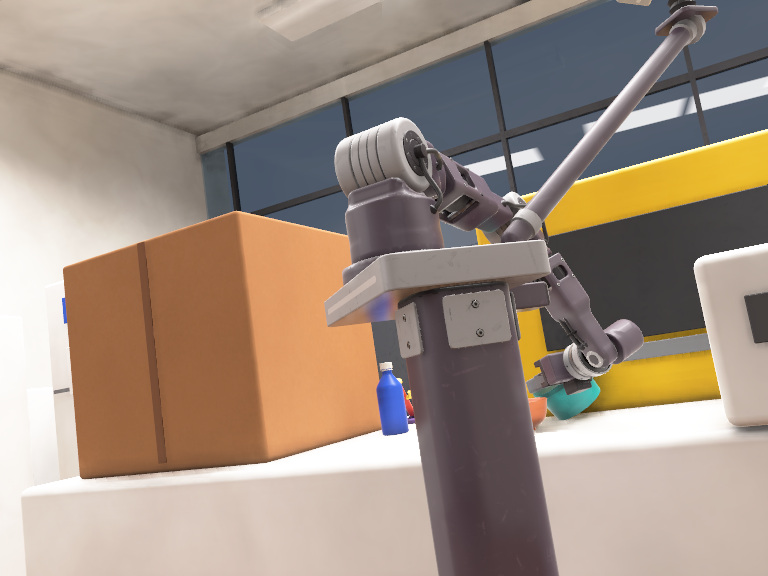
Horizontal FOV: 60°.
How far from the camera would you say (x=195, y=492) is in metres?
1.243

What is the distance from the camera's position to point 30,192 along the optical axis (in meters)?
4.380

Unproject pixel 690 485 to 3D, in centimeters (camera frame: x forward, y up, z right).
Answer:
(84.1, -25.2, 39.1)

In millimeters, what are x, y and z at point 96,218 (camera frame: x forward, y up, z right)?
(4802, 506, -2095)

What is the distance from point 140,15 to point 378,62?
178.8cm

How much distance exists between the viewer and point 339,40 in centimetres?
466.8

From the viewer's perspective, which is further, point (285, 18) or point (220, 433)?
point (285, 18)

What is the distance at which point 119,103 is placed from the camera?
5.112m

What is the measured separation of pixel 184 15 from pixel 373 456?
3788 millimetres

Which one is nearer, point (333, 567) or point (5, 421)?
point (333, 567)

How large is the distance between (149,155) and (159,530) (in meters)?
4.624

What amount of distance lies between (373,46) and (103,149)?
2.172 meters

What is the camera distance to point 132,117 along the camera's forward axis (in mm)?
5299

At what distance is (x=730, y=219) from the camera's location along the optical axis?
118.0cm

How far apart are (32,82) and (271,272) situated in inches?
161.80

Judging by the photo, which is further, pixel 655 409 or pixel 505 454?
pixel 655 409

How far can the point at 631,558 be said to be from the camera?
871 millimetres

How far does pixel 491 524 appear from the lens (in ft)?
1.703

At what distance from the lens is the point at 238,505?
1.192 metres

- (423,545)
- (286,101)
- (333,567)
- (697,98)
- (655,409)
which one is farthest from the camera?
(286,101)

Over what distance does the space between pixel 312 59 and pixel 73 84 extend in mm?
1719

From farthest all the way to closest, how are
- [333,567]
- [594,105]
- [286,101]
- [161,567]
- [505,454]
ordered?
[286,101]
[594,105]
[161,567]
[333,567]
[505,454]

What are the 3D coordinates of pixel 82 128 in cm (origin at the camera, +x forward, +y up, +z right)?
(485.0, 117.4, -221.8)
